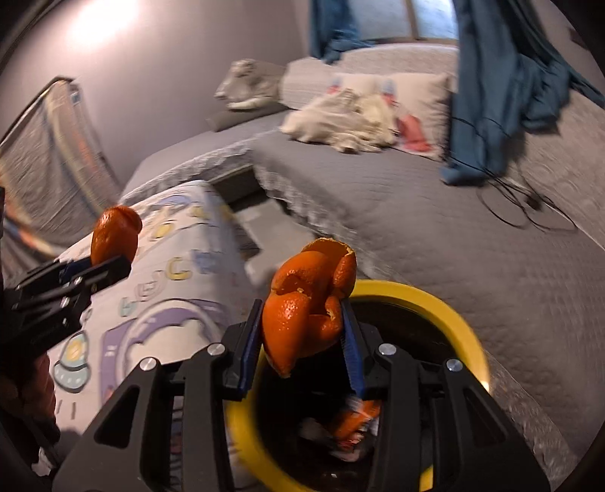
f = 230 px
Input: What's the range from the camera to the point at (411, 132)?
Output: About 30.1 inches.
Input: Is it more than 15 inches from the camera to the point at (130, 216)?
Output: No.
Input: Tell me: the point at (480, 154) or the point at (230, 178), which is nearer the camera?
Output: The point at (480, 154).
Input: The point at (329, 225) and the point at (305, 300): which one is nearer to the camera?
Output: The point at (305, 300).
